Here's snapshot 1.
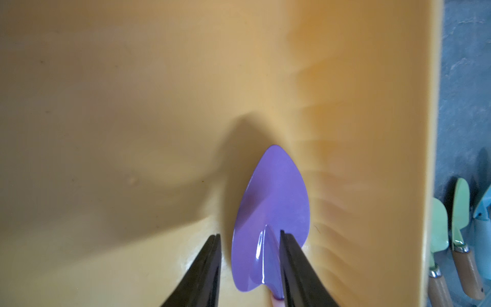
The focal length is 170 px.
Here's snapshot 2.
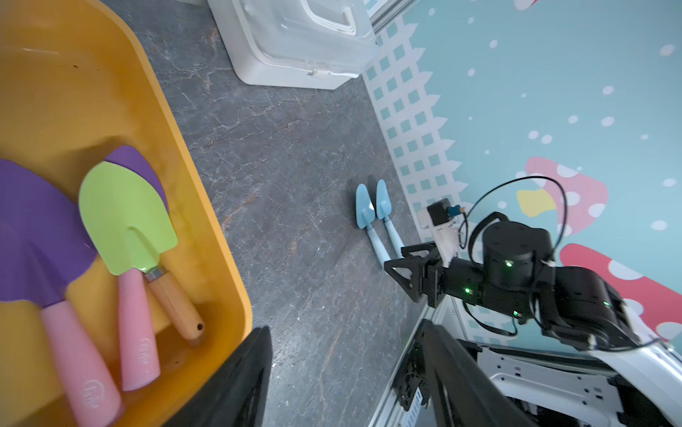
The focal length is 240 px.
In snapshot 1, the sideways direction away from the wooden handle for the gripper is left.
